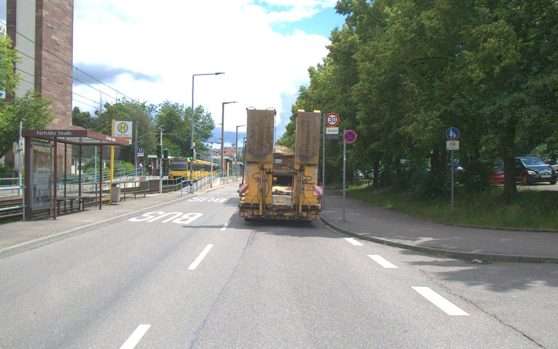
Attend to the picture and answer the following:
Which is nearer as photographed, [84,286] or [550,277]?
[84,286]

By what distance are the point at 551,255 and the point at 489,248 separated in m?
1.47

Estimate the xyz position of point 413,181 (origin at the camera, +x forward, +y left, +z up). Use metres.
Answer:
(27.22, -7.39, -0.35)

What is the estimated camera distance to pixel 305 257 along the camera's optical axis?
9584 millimetres

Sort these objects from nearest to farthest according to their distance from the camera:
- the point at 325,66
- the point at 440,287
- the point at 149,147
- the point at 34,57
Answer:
the point at 440,287 < the point at 325,66 < the point at 34,57 < the point at 149,147

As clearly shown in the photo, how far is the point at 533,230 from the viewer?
12.2 metres

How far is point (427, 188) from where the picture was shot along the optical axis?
2593cm

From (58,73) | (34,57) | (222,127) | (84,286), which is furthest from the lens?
(222,127)

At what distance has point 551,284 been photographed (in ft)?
23.4

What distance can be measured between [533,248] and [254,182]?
24.2 ft

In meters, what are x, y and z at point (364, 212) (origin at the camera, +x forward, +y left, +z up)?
(20.77, -3.59, -1.51)

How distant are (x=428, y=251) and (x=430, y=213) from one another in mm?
7404

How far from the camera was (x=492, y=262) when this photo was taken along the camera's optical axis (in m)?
9.45

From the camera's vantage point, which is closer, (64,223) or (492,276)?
(492,276)

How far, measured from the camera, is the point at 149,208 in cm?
1951

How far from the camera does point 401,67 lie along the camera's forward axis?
55.6ft

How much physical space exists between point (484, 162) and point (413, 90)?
8.59 metres

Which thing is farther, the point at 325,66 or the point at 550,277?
the point at 325,66

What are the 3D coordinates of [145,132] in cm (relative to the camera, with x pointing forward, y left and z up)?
(7387, 1991, 596)

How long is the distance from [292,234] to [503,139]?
814cm

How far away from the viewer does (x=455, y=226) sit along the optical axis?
14935 millimetres

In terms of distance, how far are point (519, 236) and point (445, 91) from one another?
230 inches

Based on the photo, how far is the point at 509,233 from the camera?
12.3 meters
